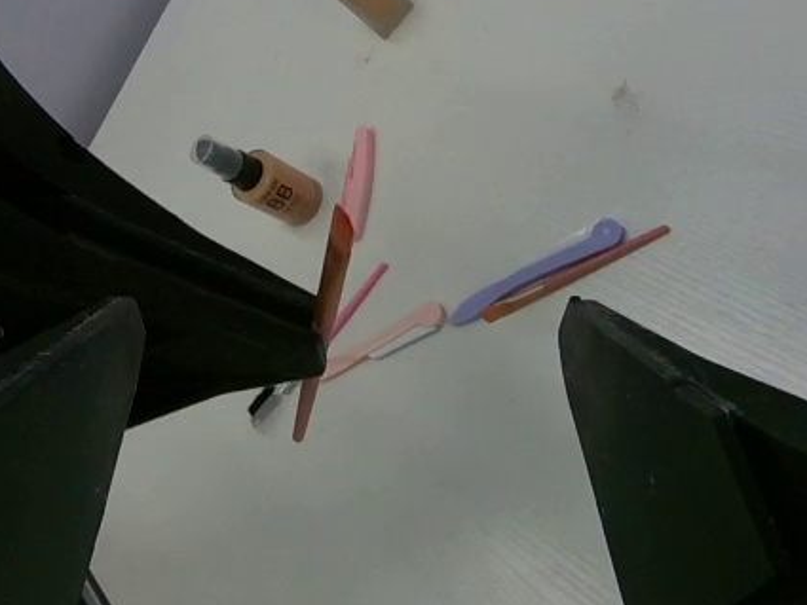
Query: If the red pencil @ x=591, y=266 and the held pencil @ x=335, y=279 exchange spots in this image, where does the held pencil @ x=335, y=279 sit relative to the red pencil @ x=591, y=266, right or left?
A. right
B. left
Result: A.
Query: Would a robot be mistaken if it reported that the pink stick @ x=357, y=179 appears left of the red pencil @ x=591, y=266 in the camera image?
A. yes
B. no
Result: B.
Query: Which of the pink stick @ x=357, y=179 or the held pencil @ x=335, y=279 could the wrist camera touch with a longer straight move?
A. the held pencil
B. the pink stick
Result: B.
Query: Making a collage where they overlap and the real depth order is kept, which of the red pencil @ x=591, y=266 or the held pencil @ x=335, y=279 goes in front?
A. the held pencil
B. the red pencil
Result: A.
